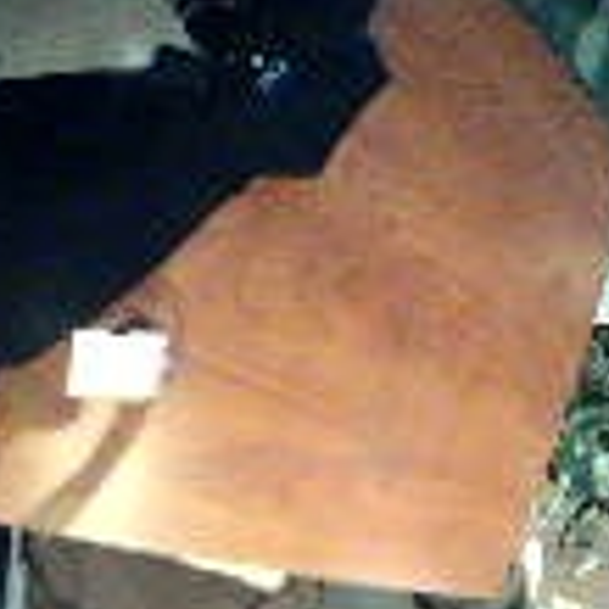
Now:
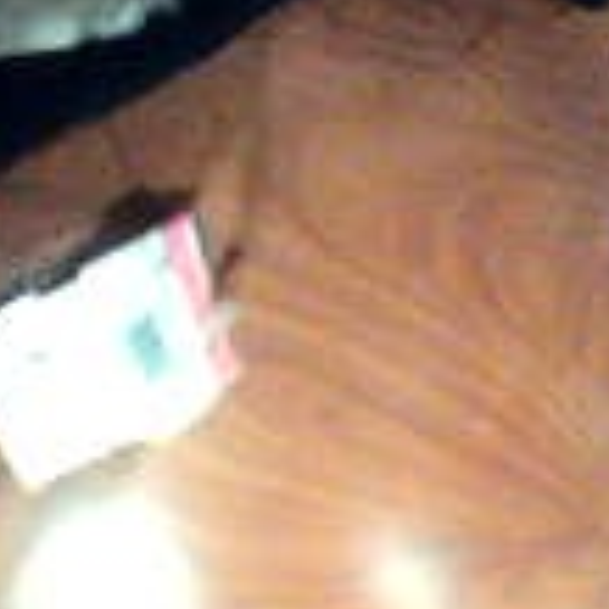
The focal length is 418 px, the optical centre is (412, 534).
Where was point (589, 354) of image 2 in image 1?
[338, 336]
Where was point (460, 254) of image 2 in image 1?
[233, 299]
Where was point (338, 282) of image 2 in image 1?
[177, 320]
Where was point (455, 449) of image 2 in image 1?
[254, 392]
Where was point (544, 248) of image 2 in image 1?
[283, 286]
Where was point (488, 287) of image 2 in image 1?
[252, 311]
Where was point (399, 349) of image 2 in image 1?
[210, 344]
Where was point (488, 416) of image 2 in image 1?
[272, 374]
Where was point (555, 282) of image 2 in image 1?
[296, 301]
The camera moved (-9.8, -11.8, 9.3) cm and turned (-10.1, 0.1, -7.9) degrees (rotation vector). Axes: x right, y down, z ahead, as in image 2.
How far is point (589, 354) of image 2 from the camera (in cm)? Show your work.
Match in image 1: (338, 336)
Lens distortion: too large to triangulate
Depth ≈ 14.9 cm
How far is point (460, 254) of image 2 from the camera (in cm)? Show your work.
Match in image 1: (233, 299)
Lens distortion: too large to triangulate
Depth ≈ 9.9 cm
